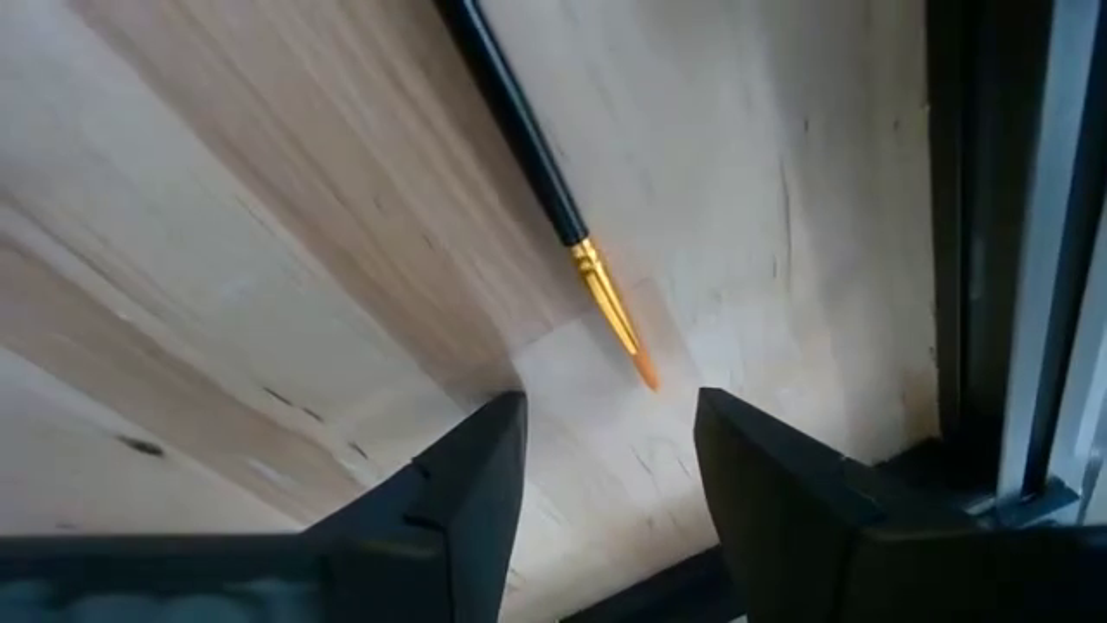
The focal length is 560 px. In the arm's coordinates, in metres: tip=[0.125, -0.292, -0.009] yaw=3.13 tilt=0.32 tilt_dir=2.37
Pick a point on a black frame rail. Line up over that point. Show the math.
Black frame rail: pixel (997, 225)
Going straight down, the gripper lands at: (619, 405)
Offset right in the image ≈ 0.064 m
Offset up in the image ≈ 0.036 m
Image right, in the arm's axes = (cos(yaw), sin(yaw)) = (cos(3.13), sin(3.13)) = (-1.000, 0.012)
Image up, in the arm's axes = (-sin(yaw), cos(yaw)) = (-0.012, -1.000)
Move = offset right × image right + offset up × image up = 0.064 × (-1.000, 0.012) + 0.036 × (-0.012, -1.000) = (-0.064, -0.035) m
Goal = tip + move = (0.125, -0.292) + (-0.064, -0.035) = (0.061, -0.327) m
Length of the move = √((-0.064)² + (-0.035)²) = 0.073 m
Lined up before moving (within 0.02 m)? 0.073 ≥ 0.02, so no
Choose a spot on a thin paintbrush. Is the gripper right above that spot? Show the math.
Thin paintbrush: pixel (519, 139)
Going straight down, the gripper lands at: (619, 405)
Offset right in the image ≈ -0.018 m
Offset up in the image ≈ 0.054 m
Image right, in the arm's axes = (cos(yaw), sin(yaw)) = (cos(3.13), sin(3.13)) = (-1.000, 0.012)
Image up, in the arm's axes = (-sin(yaw), cos(yaw)) = (-0.012, -1.000)
Move = offset right × image right + offset up × image up = -0.018 × (-1.000, 0.012) + 0.054 × (-0.012, -1.000) = (0.017, -0.054) m
Goal = tip + move = (0.125, -0.292) + (0.017, -0.054) = (0.142, -0.346) m
Length of the move = √(0.017² + (-0.054)²) = 0.057 m
Lined up (within 0.02 m)? 0.057 ≥ 0.02, so no
